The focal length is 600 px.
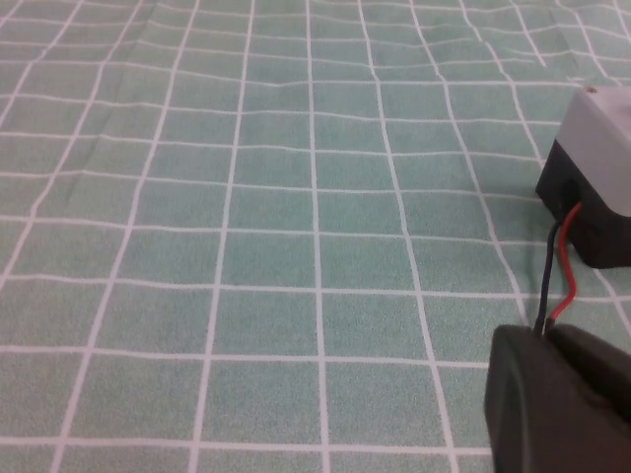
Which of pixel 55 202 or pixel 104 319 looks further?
pixel 55 202

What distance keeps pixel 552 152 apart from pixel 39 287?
0.274m

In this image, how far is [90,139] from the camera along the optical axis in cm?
36.6

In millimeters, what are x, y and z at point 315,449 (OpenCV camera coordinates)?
(3, 78, 227)

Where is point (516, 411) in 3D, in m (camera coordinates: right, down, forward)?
(0.033, 0.027, 0.096)

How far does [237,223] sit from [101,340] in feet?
0.311

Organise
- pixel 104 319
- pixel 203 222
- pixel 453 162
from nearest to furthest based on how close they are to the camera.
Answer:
1. pixel 104 319
2. pixel 203 222
3. pixel 453 162

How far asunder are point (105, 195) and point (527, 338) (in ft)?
0.886

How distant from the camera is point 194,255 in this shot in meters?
0.299

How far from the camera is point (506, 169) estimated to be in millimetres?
367

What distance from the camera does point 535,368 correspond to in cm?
9.7

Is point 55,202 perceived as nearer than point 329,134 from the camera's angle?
Yes

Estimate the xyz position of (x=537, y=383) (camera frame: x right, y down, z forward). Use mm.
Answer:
(35, 21, 92)

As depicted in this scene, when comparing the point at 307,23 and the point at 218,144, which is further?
the point at 307,23

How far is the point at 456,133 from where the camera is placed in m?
0.394

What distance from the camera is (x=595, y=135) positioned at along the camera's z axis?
29.5 centimetres

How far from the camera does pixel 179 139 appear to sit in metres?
0.372

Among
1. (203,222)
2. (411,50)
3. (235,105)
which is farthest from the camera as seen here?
(411,50)

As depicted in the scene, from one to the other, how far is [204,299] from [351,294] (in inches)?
2.74

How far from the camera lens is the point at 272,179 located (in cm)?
34.9

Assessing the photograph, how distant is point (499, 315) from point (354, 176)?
121 millimetres

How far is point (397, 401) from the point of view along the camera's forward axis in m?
0.244

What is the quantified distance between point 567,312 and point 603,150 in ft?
0.263
